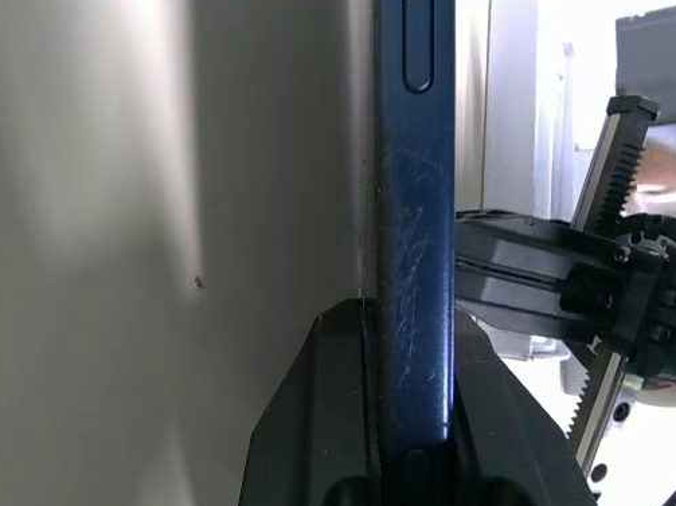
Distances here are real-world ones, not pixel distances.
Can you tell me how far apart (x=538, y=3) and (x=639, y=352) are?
196mm

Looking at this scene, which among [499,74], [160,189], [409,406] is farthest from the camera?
[499,74]

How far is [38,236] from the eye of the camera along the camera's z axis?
68 mm

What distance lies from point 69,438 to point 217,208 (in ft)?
0.137

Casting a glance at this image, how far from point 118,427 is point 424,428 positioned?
0.045m

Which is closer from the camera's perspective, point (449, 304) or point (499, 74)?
point (449, 304)

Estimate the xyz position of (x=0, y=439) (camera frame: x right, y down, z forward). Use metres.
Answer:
(-0.042, 0.024, 0.065)

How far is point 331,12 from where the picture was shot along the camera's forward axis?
0.111 m

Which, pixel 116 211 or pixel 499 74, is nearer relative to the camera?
pixel 116 211

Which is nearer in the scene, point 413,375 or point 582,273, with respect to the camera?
point 413,375

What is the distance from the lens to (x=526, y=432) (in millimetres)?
63

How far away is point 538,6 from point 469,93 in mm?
65

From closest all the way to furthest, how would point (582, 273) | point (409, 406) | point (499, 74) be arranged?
1. point (409, 406)
2. point (582, 273)
3. point (499, 74)

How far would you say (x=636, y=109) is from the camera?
16.3cm

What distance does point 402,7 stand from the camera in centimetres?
6.4

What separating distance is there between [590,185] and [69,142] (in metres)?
0.155

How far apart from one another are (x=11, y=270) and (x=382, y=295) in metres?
0.046

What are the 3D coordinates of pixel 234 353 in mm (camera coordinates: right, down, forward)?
(-18, 18, 93)

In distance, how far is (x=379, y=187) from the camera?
0.064m

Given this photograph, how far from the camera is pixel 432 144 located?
63mm

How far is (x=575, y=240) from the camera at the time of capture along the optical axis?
0.465ft

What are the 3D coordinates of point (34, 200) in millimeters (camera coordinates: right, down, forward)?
(-39, -7, 67)

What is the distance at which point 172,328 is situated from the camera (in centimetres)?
8.3
